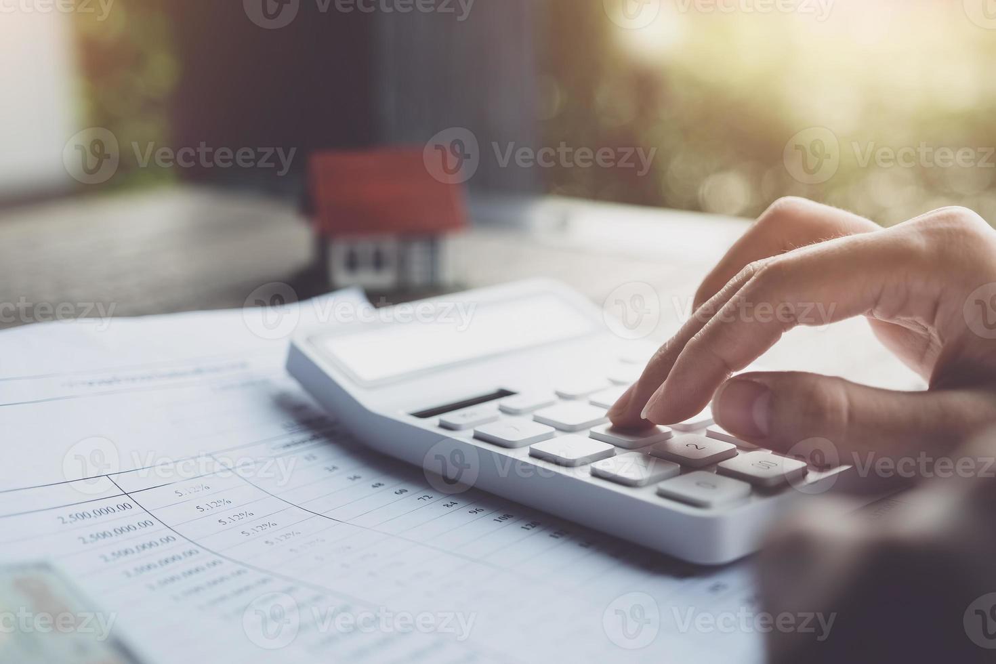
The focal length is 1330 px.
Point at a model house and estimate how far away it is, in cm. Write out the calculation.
Location: (383, 217)
Edges: (309, 167), (447, 275)
Size in the image = √((447 − 309)² + (275 − 167)²) = 175 px
True size ≈ 7.4 cm
Distance = focal length × true size ÷ size in the image = 1330 × 7.4 ÷ 175 = 56.2 cm
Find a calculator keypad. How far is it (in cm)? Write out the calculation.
Location: (629, 454)
Edges: (444, 415), (800, 478)
Size in the image = √((800 − 444)² + (478 − 415)²) = 362 px
True size ≈ 8.7 cm
Distance = focal length × true size ÷ size in the image = 1330 × 8.7 ÷ 362 = 32.0 cm
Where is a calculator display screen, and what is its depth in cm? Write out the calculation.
Location: (453, 335)
Edges: (328, 354), (587, 316)
Size in the image = √((587 − 328)² + (354 − 316)²) = 262 px
True size ≈ 8.0 cm
Distance = focal length × true size ÷ size in the image = 1330 × 8.0 ÷ 262 = 40.6 cm
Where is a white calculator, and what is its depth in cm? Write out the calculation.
Location: (546, 420)
Edges: (307, 328), (821, 492)
Size in the image = √((821 − 307)² + (492 − 328)²) = 540 px
True size ≈ 13.8 cm
Distance = focal length × true size ÷ size in the image = 1330 × 13.8 ÷ 540 = 34.0 cm
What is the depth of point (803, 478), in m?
0.30
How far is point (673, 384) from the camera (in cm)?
32.8
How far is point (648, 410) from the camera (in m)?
0.33
